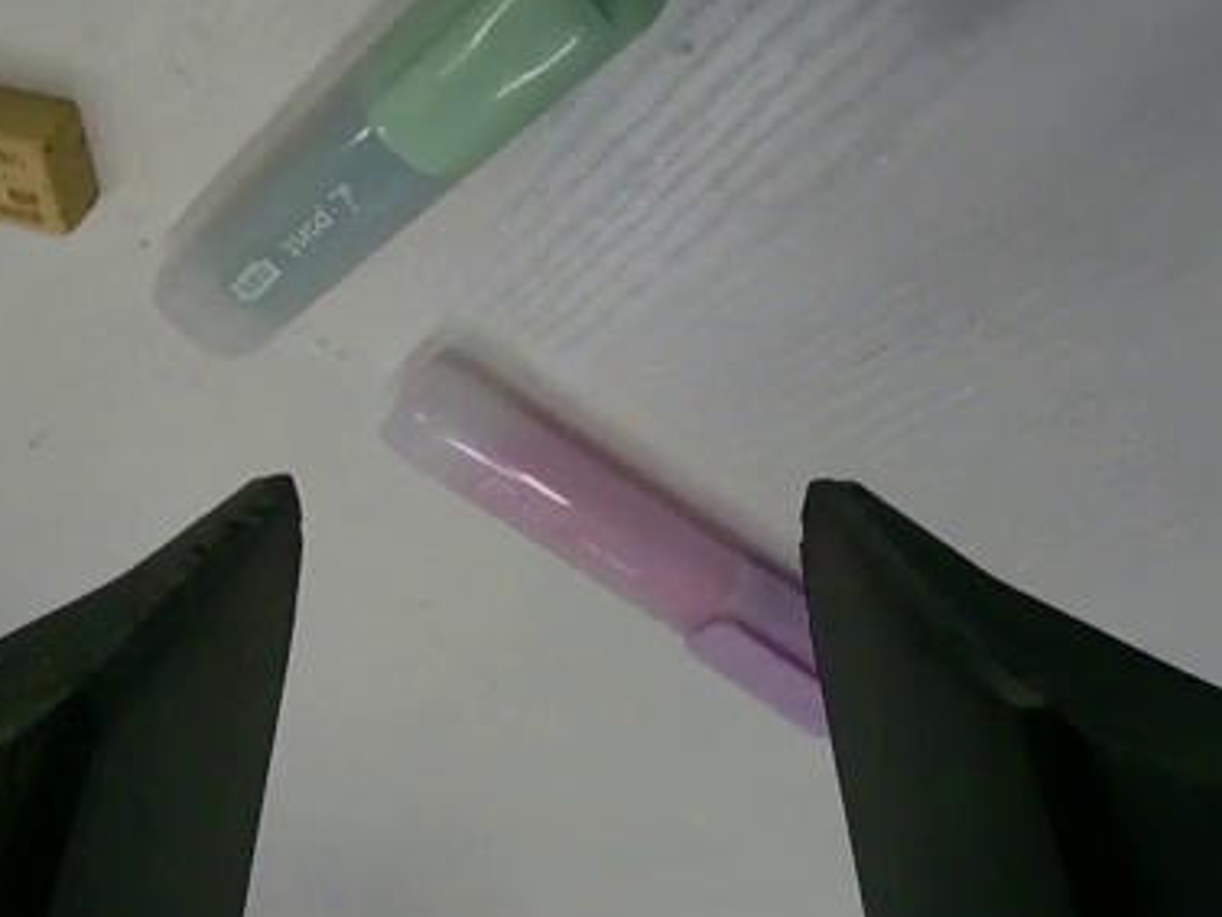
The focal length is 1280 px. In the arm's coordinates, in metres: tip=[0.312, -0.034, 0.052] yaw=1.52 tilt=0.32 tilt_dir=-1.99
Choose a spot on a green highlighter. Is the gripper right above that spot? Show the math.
Green highlighter: at (437, 99)
Going straight down, the gripper lands at: (676, 197)
Gap right in the image ≈ -0.030 m
Gap up in the image ≈ 0.022 m
Image right, in the arm's axes = (cos(yaw), sin(yaw)) = (cos(1.52), sin(1.52)) = (0.051, 0.999)
Image up, in the arm's axes = (-sin(yaw), cos(yaw)) = (-0.999, 0.051)
Move = gap right × image right + gap up × image up = -0.030 × (0.051, 0.999) + 0.022 × (-0.999, 0.051) = (-0.024, -0.029) m
New position = tip + move = (0.312, -0.034) + (-0.024, -0.029) = (0.288, -0.063) m
Distance to move = √((-0.024)² + (-0.029)²) = 0.038 m
Lined up (within 0.02 m)? 0.038 ≥ 0.02, so no
